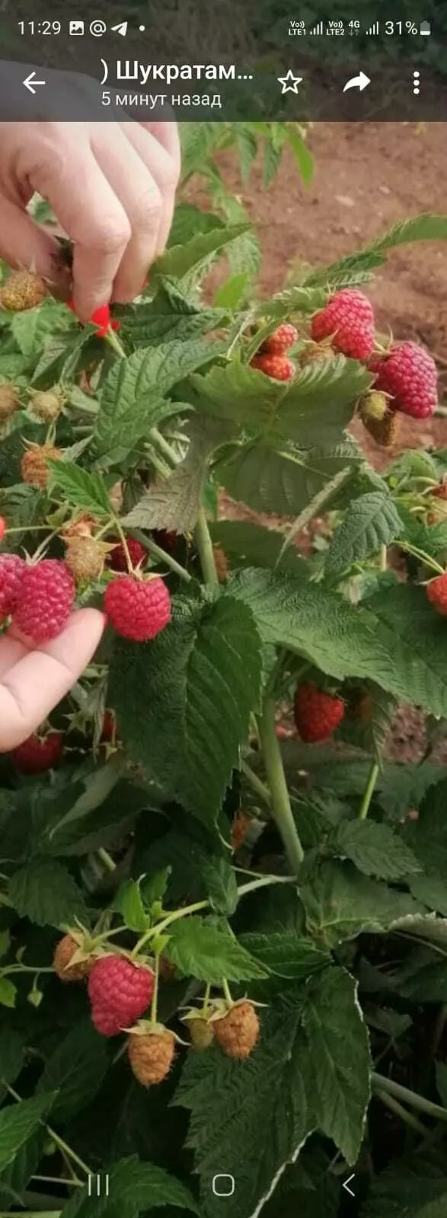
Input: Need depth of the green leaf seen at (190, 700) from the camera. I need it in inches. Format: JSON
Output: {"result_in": 21.6}
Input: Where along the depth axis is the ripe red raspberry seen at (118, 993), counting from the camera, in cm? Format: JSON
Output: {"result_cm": 51.2}
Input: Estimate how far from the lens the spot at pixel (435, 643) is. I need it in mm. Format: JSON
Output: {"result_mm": 568}
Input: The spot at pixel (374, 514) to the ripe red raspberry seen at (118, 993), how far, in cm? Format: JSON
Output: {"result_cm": 18.0}
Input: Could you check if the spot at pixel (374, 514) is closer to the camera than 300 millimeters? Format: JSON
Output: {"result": false}
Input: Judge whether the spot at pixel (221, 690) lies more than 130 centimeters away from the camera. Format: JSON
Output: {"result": false}
